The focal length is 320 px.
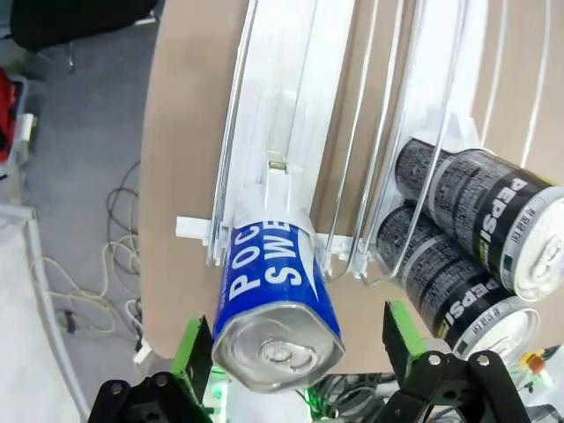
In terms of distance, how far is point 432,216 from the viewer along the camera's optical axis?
0.627 feet

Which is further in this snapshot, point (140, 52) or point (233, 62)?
point (140, 52)

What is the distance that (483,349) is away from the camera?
0.129 m

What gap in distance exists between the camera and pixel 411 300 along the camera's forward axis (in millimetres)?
194

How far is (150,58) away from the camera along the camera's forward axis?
3.188ft

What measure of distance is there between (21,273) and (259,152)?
1498mm

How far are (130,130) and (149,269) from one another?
978mm

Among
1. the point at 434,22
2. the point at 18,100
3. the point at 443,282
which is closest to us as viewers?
the point at 443,282

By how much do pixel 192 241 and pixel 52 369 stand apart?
1822 mm

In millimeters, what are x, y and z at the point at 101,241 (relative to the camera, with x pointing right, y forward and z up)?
(-763, 1202, -106)

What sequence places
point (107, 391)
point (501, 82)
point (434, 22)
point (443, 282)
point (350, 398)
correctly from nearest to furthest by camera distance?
point (107, 391), point (443, 282), point (434, 22), point (501, 82), point (350, 398)

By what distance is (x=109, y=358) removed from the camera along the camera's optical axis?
145.3cm

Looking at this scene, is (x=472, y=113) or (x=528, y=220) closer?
(x=528, y=220)

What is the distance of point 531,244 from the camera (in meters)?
0.108

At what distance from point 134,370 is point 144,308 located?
5.197ft

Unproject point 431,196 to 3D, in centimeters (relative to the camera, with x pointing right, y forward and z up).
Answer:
(9.2, 18.3, 1.3)

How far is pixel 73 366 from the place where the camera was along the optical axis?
1474 mm

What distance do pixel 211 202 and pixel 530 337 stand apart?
0.776 ft

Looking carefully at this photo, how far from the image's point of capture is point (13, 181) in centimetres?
105.3

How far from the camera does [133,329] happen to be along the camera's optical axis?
54.28 inches

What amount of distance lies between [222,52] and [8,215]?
1.519m

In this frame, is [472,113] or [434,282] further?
[472,113]

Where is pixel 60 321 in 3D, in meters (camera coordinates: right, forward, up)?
(-1.171, 1.339, -0.549)
